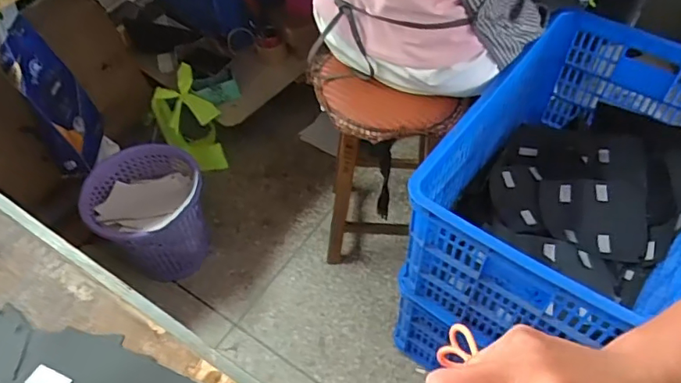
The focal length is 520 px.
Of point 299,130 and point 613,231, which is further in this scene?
point 299,130

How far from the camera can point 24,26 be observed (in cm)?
119.3

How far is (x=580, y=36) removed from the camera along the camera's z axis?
109.0 cm

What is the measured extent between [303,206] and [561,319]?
982 millimetres

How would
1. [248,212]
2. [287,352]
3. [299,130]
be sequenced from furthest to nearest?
[299,130] > [248,212] > [287,352]

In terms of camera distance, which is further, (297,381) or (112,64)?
(112,64)

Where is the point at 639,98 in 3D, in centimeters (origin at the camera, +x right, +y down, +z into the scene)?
(63.1, -19.5, 110.3)

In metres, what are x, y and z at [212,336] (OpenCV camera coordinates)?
(-0.337, 0.382, 1.378)

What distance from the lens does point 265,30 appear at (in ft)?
6.01

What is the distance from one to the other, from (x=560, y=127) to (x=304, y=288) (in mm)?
798

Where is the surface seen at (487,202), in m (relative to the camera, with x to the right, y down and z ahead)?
(0.312, 0.024, 1.106)

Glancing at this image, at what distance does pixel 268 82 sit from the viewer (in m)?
1.81

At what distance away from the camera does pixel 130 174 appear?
1447 millimetres

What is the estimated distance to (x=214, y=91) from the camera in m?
1.67

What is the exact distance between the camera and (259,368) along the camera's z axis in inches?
51.76

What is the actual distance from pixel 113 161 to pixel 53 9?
54.7 centimetres

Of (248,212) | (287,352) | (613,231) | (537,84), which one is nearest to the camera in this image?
(613,231)

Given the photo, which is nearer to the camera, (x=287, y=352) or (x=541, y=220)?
(x=541, y=220)

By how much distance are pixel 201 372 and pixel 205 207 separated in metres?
1.19

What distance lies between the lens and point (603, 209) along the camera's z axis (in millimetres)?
1092

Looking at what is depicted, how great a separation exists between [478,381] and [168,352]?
354mm

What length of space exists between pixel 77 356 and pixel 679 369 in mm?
479

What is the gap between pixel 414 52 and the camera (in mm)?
894
